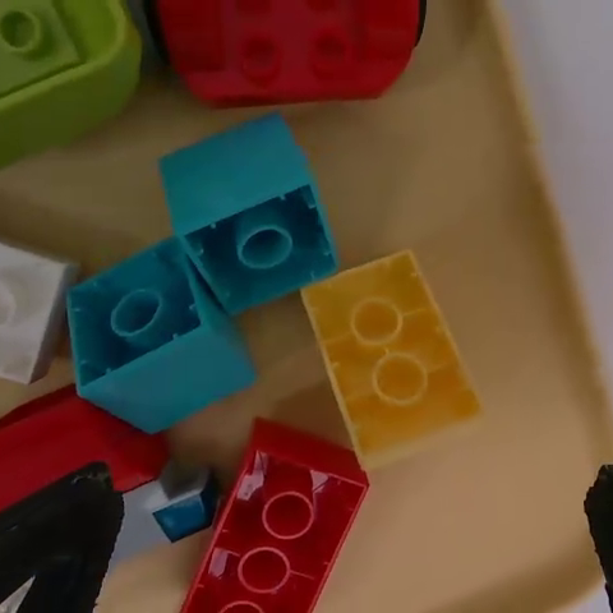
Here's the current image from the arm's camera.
**Question:** Direction check: does moving the teal block at (238, 179) to the yellow block at (392, 364) mean going left or right in the image?
**Answer:** right

**Question:** Is the yellow block at (392, 364) narrow enough to fit in a gripper that opens to 57 millimeters?
**Answer:** Yes

**Question:** In the camera image, is the yellow block at (392, 364) up or down from the teal block at (238, 179)?
**Answer:** down

